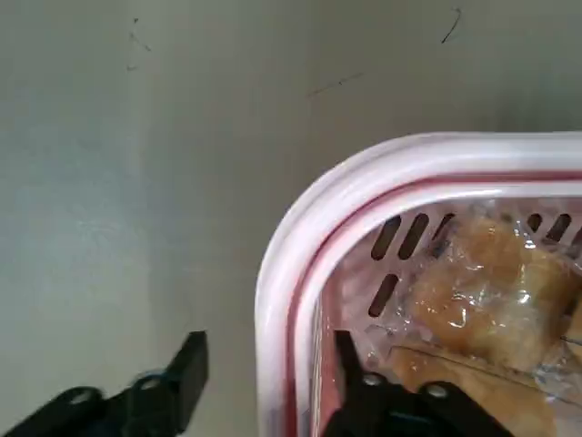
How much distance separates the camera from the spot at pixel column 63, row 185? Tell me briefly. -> Depth: 23.8cm.
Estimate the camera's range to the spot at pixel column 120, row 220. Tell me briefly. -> About 24.0cm.
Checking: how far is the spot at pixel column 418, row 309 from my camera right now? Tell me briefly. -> The camera is 19.3cm from the spot at pixel column 418, row 309.
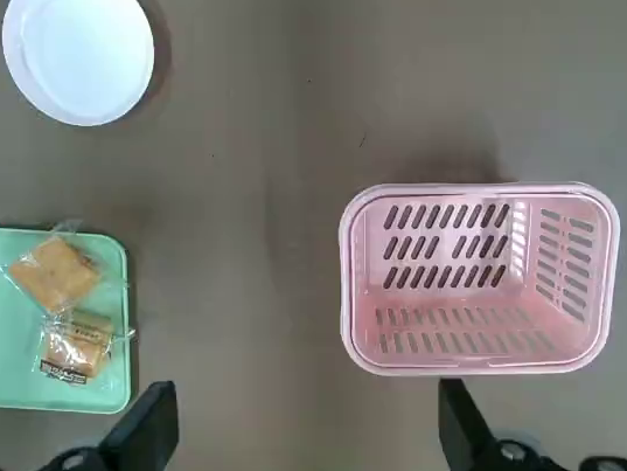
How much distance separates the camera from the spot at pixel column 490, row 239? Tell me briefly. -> Depth: 58.7cm.
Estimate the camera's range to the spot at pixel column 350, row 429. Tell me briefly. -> About 66.4cm.
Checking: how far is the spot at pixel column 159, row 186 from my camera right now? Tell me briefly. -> The camera is 60.3cm from the spot at pixel column 159, row 186.
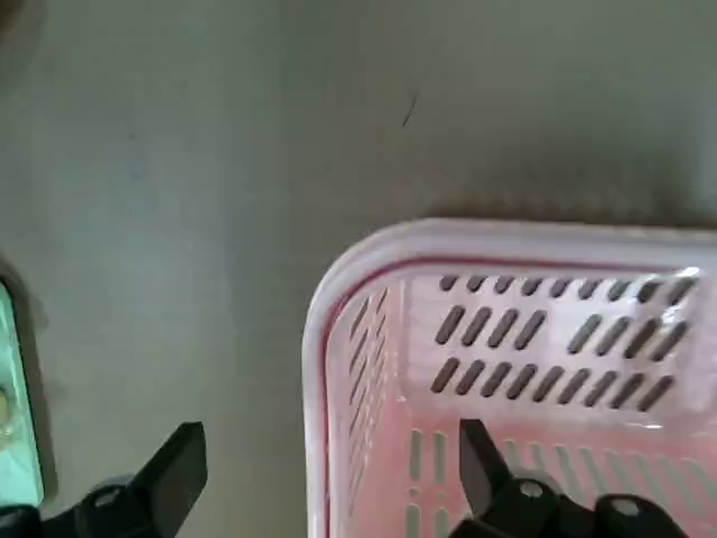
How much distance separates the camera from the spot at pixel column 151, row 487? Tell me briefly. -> Depth: 10.6cm.
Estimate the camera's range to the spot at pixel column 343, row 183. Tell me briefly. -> About 28.8cm.
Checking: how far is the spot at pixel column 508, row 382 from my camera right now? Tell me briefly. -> The camera is 31.2cm from the spot at pixel column 508, row 382.
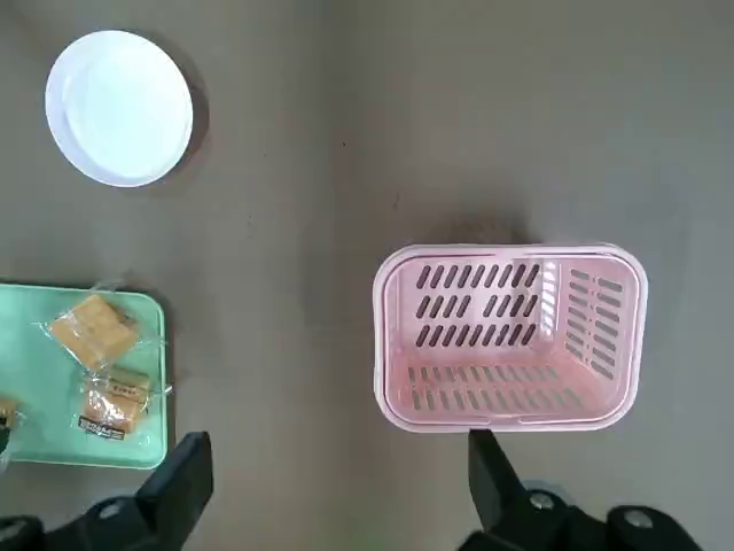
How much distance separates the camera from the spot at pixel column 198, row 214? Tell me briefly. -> Depth: 58.7cm.
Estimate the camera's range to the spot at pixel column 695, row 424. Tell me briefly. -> About 62.8cm.
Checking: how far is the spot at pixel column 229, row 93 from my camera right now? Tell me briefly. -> The camera is 55.7cm from the spot at pixel column 229, row 93.
